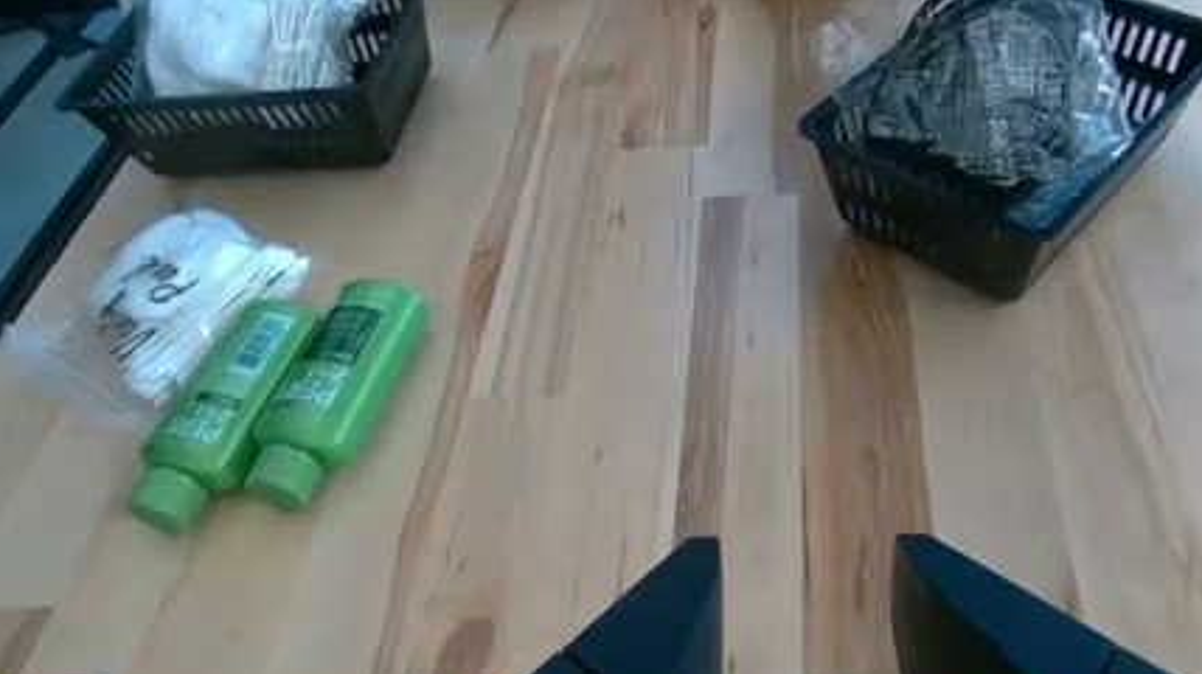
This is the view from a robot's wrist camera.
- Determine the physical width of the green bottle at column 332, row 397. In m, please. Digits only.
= 0.039
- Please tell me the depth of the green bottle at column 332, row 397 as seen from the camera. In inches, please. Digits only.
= 13.2
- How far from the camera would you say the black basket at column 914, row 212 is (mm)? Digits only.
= 351
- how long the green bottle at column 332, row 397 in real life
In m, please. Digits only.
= 0.098
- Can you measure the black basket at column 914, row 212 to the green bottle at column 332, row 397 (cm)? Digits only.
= 22.9
